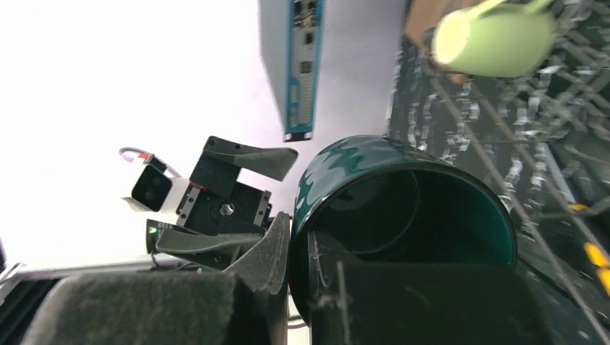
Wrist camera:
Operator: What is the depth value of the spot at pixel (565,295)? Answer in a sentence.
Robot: Measured from the camera, the spot at pixel (565,295) is 34.4 centimeters away.
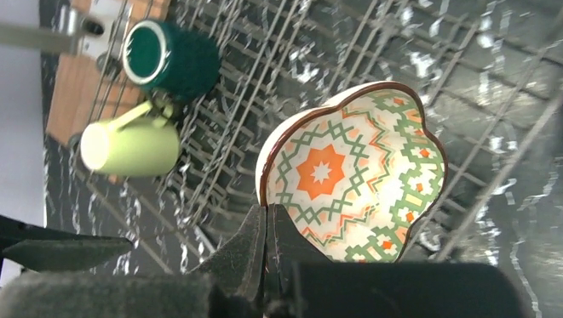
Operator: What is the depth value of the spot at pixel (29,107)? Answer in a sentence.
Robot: Measured from the camera, the spot at pixel (29,107) is 74.3 centimeters away.
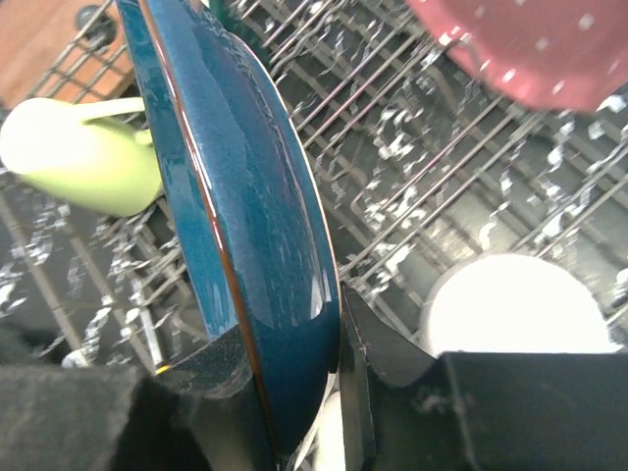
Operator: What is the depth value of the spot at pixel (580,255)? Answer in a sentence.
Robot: Measured from the camera, the spot at pixel (580,255) is 28.3 centimeters away.
